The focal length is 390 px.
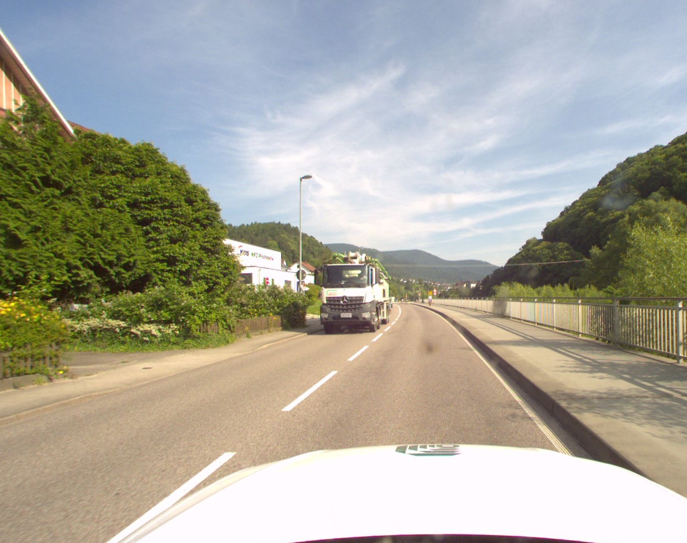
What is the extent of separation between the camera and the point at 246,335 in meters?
16.0

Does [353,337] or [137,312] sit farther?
[353,337]

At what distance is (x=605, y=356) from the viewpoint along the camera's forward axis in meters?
7.15

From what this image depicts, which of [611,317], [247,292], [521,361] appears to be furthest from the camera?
[247,292]

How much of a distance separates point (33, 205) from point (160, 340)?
6027 mm

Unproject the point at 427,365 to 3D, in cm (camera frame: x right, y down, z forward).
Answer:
(190, 207, 842)

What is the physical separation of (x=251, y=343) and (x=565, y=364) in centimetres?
1056

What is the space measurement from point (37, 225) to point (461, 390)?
14412 mm

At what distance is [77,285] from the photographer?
51.0 feet

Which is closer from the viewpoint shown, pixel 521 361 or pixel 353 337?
pixel 521 361

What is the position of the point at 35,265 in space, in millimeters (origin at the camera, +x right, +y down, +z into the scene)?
(-9062, -86, 14119)

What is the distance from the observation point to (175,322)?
556 inches

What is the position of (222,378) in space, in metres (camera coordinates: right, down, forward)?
(-2.33, 2.15, 8.42)

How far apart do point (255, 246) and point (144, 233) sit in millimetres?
28641

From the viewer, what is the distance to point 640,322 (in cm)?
753

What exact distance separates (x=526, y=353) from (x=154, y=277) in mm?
14533

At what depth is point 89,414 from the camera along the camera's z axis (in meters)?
6.20

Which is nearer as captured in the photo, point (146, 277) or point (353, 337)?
point (353, 337)

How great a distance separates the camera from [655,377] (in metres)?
5.11

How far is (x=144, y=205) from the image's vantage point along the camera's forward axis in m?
18.2

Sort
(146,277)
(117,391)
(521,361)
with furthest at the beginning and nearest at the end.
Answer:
(146,277) → (117,391) → (521,361)

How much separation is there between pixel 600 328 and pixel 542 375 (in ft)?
16.2

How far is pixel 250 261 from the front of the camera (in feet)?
150
